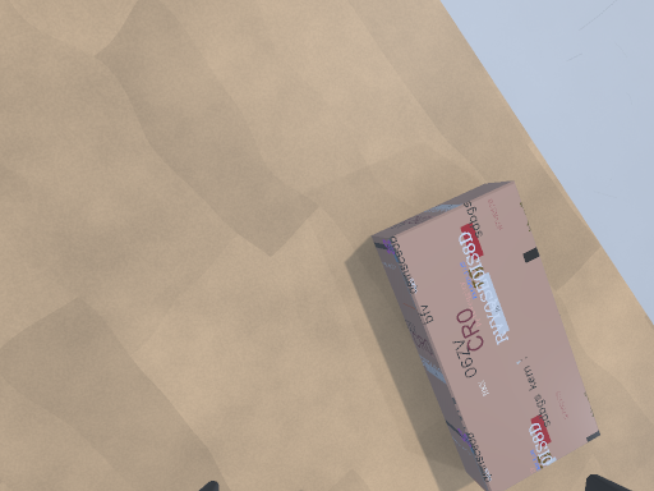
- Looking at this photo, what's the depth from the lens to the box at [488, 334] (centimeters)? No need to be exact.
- 18 cm.
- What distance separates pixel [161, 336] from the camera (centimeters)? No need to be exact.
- 18 cm.
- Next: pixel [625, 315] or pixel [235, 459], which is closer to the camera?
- Pixel [235, 459].
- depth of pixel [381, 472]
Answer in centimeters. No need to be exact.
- 20 cm.
